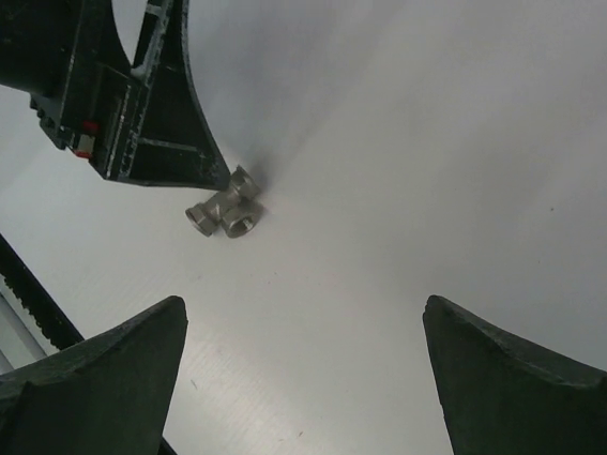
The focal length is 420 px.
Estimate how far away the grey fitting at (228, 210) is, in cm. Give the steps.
Physical span ~ 5.3 cm
Endpoints: (202, 232), (258, 187)
Apparent span = sqrt((258 - 202)**2 + (232 - 187)**2) = 72 px
Depth = focal length * physical span / apparent span = 420 * 5.3 / 72 = 30.9 cm
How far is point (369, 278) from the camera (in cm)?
28.6
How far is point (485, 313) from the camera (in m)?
0.264
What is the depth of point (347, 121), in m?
0.313
